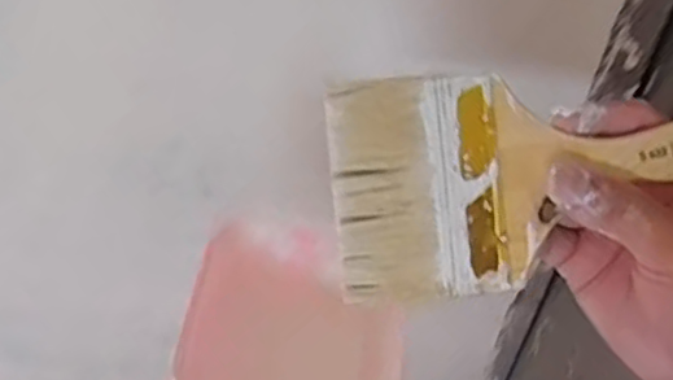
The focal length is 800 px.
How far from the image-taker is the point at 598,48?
53.2cm

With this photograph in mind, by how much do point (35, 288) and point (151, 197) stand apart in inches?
8.25

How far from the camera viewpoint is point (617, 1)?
50.1 cm

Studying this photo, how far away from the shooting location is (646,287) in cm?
32.6

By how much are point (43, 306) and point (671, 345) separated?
0.64 m

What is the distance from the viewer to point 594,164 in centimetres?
33.3

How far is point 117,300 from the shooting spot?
31.20 inches

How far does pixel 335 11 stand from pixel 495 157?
22.3 centimetres

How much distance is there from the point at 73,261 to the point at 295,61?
1.062ft

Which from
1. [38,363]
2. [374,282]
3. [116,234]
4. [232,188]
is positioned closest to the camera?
[374,282]

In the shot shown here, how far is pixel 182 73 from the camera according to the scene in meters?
0.56

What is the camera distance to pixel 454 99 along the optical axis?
32.9cm

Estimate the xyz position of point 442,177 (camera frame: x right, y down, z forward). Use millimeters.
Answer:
(44, -5, 329)

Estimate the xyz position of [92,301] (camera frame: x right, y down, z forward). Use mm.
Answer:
(-239, 109, 795)

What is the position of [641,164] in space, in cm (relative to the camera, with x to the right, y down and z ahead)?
(12.8, -1.1, 33.3)

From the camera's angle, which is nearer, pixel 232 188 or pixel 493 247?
pixel 493 247

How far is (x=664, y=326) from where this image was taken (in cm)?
33.0

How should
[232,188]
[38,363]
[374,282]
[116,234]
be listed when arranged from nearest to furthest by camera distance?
[374,282], [232,188], [116,234], [38,363]

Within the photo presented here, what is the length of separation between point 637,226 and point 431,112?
9.4cm

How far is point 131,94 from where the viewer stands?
0.57 m

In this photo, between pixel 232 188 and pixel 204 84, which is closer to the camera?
pixel 204 84

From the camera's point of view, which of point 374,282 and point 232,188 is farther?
point 232,188

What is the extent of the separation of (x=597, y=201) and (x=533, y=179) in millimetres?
28
